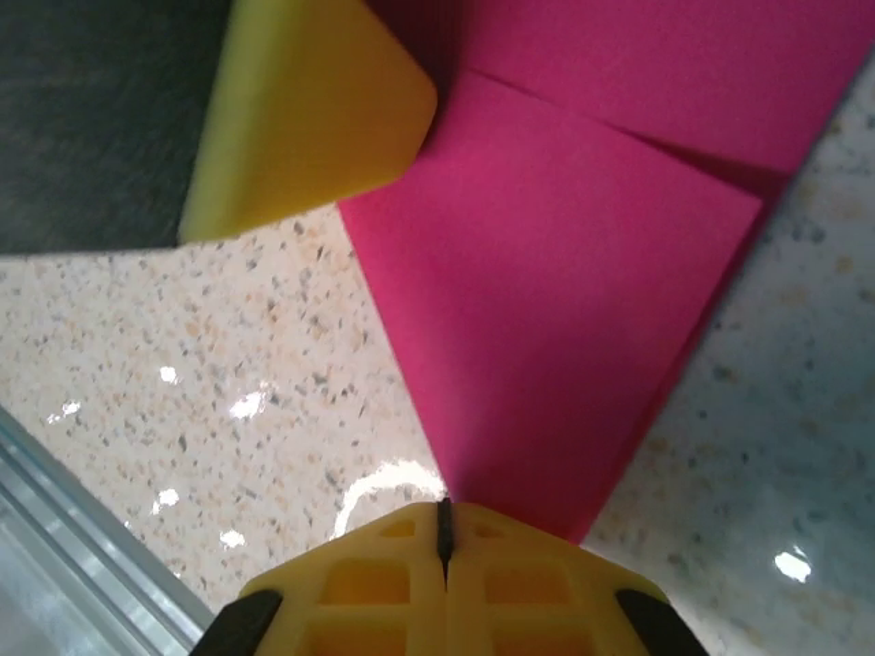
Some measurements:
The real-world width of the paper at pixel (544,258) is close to 6.2 cm.
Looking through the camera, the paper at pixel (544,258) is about 8.2 cm away.
